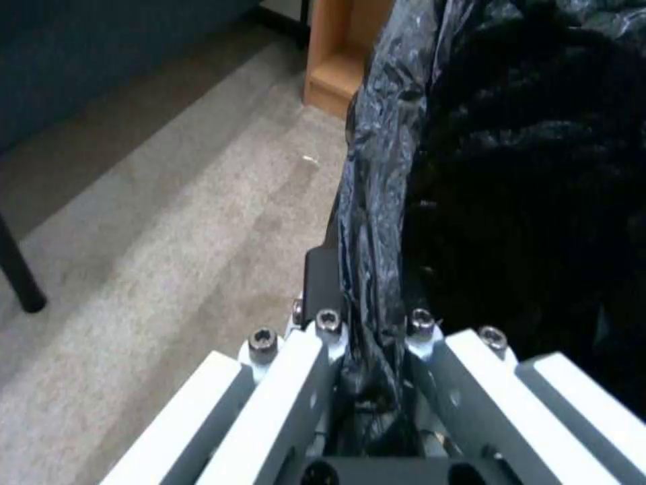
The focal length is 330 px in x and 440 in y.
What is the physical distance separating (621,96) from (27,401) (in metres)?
0.61

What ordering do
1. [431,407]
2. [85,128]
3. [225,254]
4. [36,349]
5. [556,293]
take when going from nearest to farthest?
1. [431,407]
2. [556,293]
3. [36,349]
4. [225,254]
5. [85,128]

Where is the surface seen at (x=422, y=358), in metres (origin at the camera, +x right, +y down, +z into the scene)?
(0.028, 0.024, 0.090)

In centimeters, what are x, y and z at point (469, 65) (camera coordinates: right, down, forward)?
(7.5, -6.8, 16.7)

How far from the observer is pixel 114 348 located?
463mm

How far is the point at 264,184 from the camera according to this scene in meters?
0.72

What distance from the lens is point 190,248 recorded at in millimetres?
585

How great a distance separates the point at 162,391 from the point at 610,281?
481 mm

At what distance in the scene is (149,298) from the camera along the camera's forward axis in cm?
51.6

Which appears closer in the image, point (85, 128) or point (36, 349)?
point (36, 349)

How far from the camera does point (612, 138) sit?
0.18 meters

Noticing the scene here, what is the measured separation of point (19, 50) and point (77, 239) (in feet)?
0.89

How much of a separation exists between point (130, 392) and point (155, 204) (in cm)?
29.0

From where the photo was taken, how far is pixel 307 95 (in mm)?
932

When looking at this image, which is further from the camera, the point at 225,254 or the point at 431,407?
the point at 225,254

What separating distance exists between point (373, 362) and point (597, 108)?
17.5cm

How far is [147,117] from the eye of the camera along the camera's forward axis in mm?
779

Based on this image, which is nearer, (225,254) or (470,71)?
(470,71)

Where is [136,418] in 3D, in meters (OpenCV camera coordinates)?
(-0.240, 0.171, 0.419)

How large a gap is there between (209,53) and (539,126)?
1.03 metres

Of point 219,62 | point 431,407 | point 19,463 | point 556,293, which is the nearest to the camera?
point 431,407

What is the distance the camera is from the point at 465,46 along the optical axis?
0.16 meters

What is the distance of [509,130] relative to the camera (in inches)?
7.43
